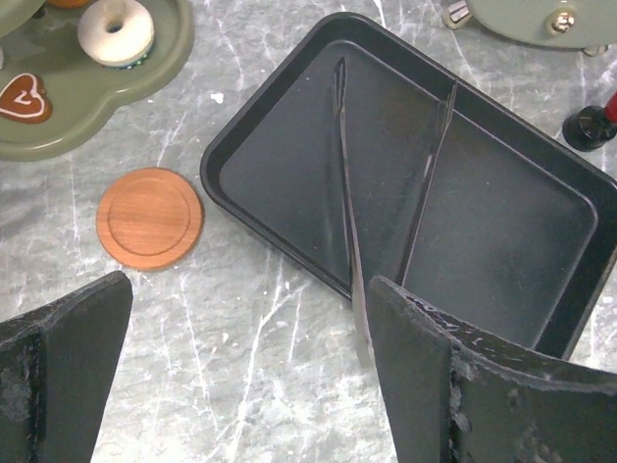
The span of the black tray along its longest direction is 341 millimeters.
